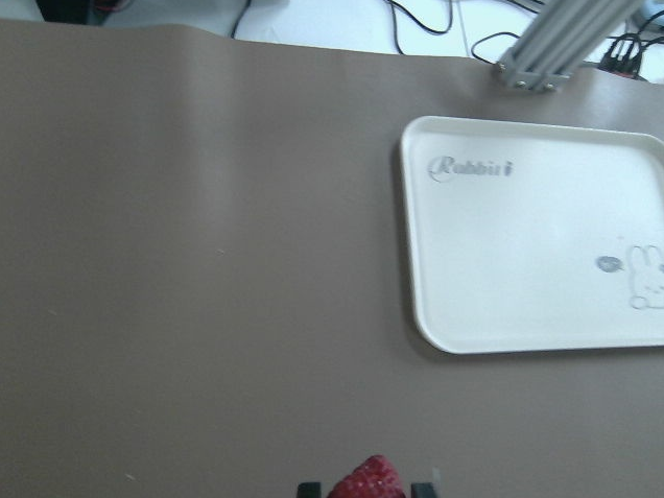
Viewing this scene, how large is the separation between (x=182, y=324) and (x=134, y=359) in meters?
0.04

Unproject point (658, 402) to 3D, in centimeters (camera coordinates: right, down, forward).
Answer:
(28.2, 13.3, 41.6)

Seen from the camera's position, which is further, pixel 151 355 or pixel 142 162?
pixel 142 162

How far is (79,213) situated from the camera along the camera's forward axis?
36.6 centimetres

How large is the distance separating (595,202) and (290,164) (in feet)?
0.98

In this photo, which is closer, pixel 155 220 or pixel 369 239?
pixel 155 220

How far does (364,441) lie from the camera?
35.3 cm

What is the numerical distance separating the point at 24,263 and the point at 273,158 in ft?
0.67

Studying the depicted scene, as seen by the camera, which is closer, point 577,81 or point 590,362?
point 590,362

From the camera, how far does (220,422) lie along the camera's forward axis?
1.107ft

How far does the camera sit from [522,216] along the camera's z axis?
44.7 cm

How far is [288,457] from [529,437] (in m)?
0.19

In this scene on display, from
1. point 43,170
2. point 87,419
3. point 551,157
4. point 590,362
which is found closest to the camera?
point 87,419

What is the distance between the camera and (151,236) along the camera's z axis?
0.37 meters

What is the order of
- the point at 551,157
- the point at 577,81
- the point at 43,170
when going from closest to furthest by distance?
1. the point at 43,170
2. the point at 551,157
3. the point at 577,81

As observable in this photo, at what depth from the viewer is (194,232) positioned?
0.38 m

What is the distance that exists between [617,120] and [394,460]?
0.42 meters

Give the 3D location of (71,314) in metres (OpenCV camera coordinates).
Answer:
(-0.183, 0.046, 0.341)

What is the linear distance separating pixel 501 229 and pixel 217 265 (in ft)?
0.82

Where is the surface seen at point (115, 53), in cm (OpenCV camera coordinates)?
(-18.7, -16.8, 41.9)

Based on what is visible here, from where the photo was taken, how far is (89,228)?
14.32 inches

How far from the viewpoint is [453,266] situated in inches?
16.34

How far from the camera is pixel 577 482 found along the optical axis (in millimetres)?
377
